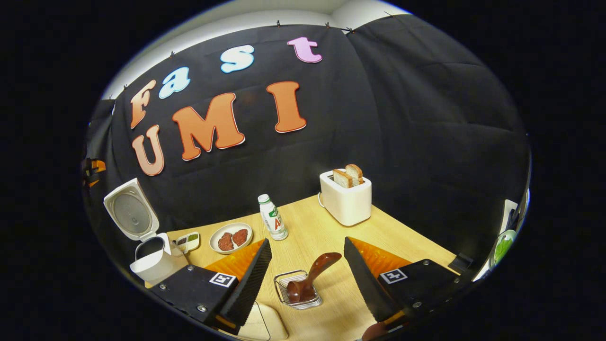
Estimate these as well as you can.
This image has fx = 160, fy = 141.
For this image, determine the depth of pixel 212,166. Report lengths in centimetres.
Approx. 63.1cm
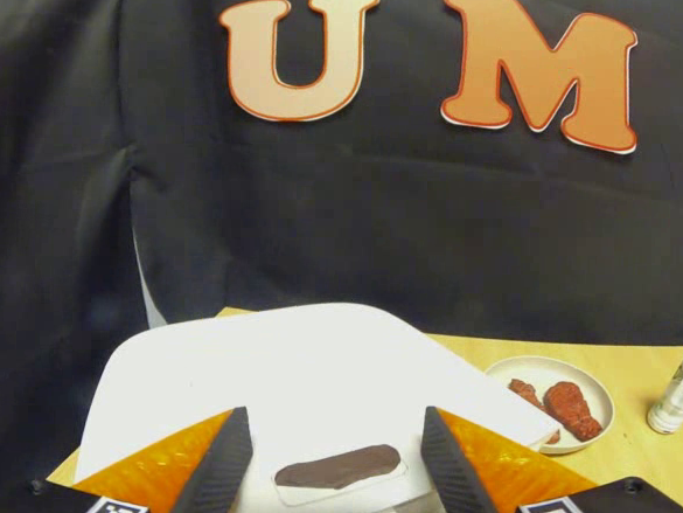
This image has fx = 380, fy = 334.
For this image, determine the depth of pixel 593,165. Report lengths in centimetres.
Approx. 49.2cm
